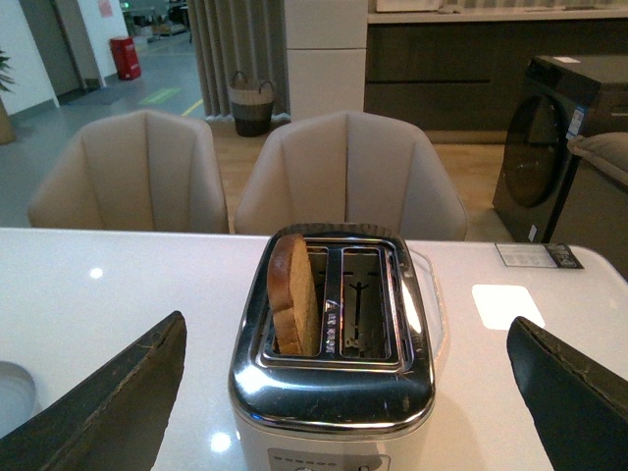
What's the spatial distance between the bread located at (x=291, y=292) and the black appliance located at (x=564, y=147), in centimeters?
approx. 178.9 cm

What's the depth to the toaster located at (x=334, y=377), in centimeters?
approx. 27.8 cm

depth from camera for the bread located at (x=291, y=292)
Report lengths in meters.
approx. 0.309 m

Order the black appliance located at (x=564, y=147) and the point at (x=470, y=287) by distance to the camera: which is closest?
the point at (x=470, y=287)

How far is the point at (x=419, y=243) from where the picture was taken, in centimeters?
approx. 76.8 cm

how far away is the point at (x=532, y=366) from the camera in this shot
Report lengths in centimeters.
approx. 9.0 cm

